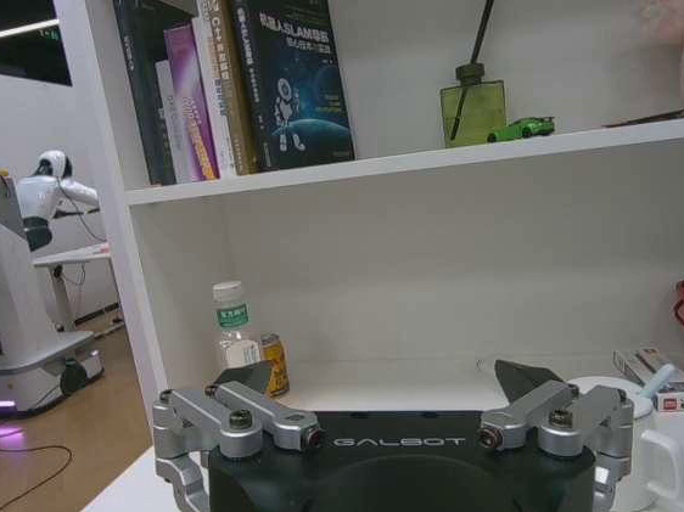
The range from the camera to the point at 314,268 is 83.9 cm.
The point at 250,3 sits 59.5 cm from the camera.
A straight line from the point at 342,226 to the point at 250,3 would be 36.0 cm long.
In camera coordinates, the point at 599,298 has a depth of 72.6 cm.
Seen from the camera, the point at 179,127 lies at a depth of 66.4 cm.
The range from the camera to the point at 342,226 is 81.1 cm.
The depth of the point at 612,88 is 66.4 cm.
The camera is separated from the point at 256,141 by 62.3 cm.
